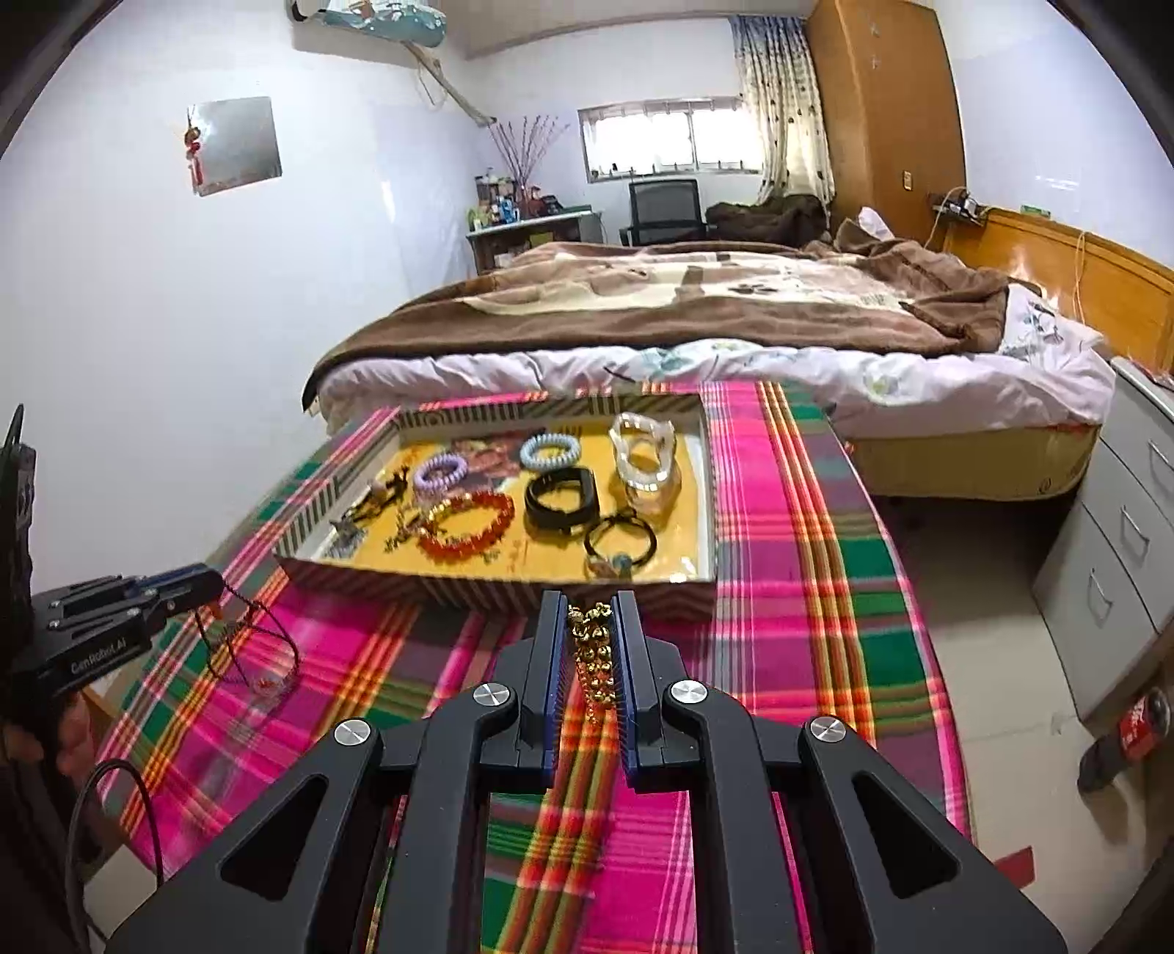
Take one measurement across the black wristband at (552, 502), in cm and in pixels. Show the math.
Real span ≈ 5.2 cm
Opposite edges: (526, 507), (597, 495)
Span in the image = √((597 - 526)² + (507 - 495)²) = 72 px
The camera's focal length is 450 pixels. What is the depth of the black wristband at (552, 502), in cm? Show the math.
Depth = focal length · real span / span in the image = 450 · 5.2 / 72 = 32.5 cm
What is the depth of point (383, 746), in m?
0.062
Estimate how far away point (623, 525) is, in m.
0.314
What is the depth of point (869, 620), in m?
0.216
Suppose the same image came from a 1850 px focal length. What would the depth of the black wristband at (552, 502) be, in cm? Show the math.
Depth = focal length · real span / span in the image = 1850 · 5.2 / 72 = 133.6 cm
